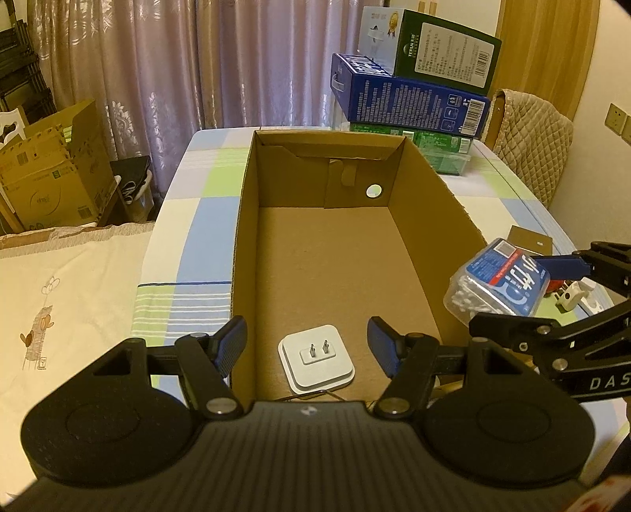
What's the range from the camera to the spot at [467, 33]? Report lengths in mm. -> 341 millimetres
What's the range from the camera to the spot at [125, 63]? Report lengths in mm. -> 1024 millimetres
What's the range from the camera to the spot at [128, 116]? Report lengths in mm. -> 1244 millimetres
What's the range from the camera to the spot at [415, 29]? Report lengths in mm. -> 348 millimetres
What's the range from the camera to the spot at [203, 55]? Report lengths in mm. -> 1074 millimetres
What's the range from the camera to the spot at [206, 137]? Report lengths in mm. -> 615 millimetres
